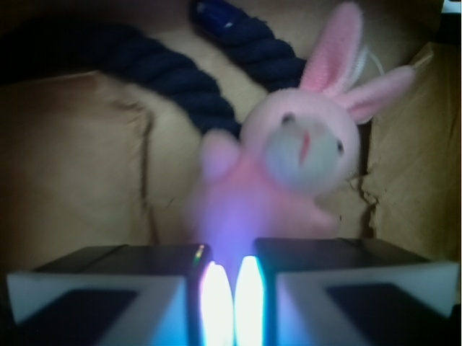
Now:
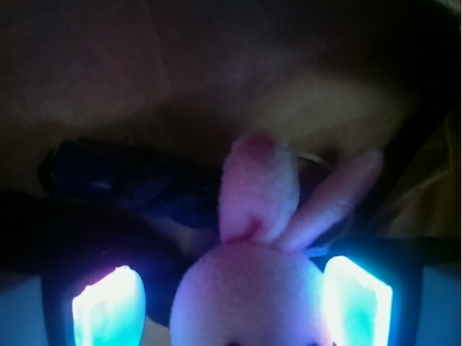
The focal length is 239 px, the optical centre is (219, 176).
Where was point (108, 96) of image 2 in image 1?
out of view
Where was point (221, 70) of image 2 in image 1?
out of view
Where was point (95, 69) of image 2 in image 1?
out of view
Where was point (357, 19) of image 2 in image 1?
out of view
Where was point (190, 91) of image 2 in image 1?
out of view
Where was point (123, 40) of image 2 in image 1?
out of view
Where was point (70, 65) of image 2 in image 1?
out of view
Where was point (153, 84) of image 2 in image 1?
out of view
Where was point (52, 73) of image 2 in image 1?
out of view
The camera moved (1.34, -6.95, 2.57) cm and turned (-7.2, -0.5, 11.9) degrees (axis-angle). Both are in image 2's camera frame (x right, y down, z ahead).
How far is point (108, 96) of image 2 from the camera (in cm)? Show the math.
Same point in image 1: out of view, so can't triangulate
Depth ≈ 4.8 cm
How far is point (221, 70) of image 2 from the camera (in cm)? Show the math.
Same point in image 1: out of view, so can't triangulate
Depth ≈ 5.1 cm
